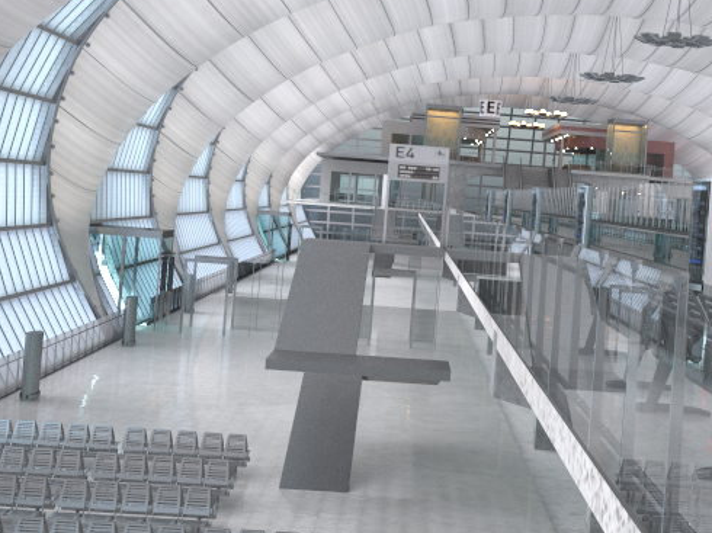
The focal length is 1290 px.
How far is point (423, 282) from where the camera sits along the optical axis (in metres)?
53.1

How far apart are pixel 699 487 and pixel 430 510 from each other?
22.3 meters

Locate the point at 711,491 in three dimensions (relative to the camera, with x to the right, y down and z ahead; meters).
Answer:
(1.14, 0.73, 4.12)

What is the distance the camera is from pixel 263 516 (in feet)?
82.2

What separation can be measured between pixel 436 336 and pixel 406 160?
26009mm

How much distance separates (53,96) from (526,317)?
3769cm

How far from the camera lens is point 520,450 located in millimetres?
33395

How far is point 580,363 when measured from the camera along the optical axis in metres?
7.25

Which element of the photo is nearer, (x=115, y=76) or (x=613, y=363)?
(x=613, y=363)

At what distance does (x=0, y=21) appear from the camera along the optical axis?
30.6 meters

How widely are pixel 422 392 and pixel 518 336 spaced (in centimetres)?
3063

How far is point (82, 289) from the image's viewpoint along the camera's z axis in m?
49.7

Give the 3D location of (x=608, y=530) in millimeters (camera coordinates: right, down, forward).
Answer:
(1189, 1245, 6085)

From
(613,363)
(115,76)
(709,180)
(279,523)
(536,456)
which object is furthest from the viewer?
(115,76)

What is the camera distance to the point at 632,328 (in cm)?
569

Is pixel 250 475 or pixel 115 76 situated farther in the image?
pixel 115 76

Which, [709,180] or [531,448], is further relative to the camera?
[531,448]

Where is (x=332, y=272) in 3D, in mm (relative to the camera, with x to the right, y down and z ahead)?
(-545, 126, 30573)

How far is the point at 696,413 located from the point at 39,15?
97.4 feet

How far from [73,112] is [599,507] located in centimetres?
4268

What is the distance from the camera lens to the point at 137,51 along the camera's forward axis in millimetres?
46666

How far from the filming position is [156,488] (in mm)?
25091

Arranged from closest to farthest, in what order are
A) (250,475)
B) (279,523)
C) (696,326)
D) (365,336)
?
(696,326)
(279,523)
(250,475)
(365,336)
